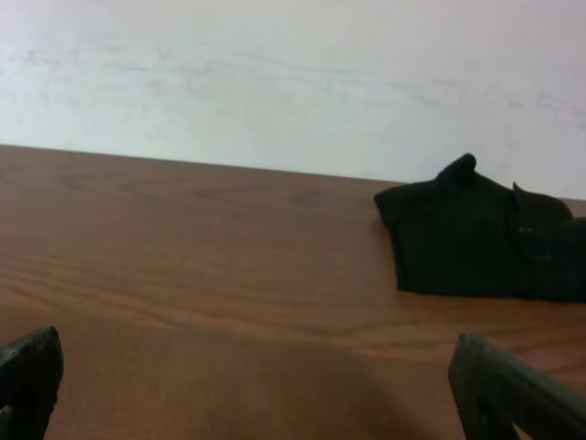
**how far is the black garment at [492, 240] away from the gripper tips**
roughly 390 millimetres

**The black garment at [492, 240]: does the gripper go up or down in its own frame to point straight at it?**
down

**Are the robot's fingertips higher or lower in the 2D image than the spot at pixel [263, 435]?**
higher

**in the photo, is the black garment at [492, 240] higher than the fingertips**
yes

